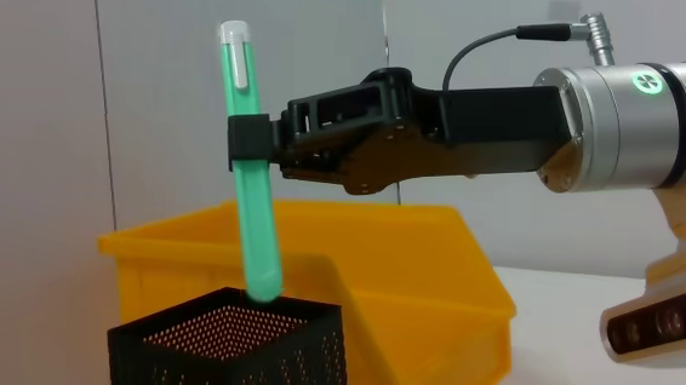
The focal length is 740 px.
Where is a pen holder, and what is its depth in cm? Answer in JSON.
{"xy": [223, 337], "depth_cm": 34.7}
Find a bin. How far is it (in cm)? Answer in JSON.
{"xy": [428, 311], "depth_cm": 46.9}
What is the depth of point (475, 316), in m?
0.449
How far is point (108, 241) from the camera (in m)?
0.461
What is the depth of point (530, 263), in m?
0.779
